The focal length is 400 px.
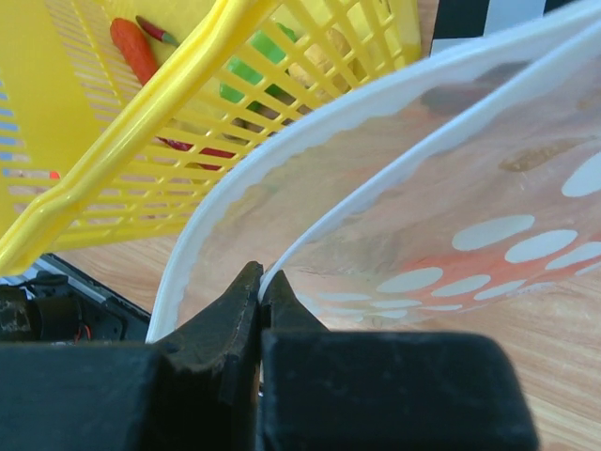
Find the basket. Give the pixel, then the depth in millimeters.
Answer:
(126,151), 165 millimeters

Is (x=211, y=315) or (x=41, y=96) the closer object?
(x=211, y=315)

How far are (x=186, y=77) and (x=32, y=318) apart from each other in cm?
45.6

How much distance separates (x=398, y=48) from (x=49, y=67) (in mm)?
321

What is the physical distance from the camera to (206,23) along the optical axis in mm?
151

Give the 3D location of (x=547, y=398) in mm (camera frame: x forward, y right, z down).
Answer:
(306, 183, 128)

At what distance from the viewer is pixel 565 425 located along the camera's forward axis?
0.30 meters

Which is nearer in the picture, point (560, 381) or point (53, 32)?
point (560, 381)

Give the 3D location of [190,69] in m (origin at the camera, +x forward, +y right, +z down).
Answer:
(0.152, -0.042, -0.060)

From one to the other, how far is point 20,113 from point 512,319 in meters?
0.42

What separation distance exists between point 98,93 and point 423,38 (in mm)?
316

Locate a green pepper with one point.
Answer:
(269, 47)

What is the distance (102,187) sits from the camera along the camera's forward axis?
17.4 centimetres

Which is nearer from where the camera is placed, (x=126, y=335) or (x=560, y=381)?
(x=560, y=381)

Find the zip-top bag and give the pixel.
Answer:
(487, 188)

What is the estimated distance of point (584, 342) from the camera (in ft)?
0.98

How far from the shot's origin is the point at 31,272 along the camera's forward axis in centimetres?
59.2

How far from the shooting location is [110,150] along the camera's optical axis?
6.42 inches

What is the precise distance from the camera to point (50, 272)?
57.4cm

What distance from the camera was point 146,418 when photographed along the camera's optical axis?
0.04m

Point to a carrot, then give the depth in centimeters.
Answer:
(132, 49), 46.3 centimeters
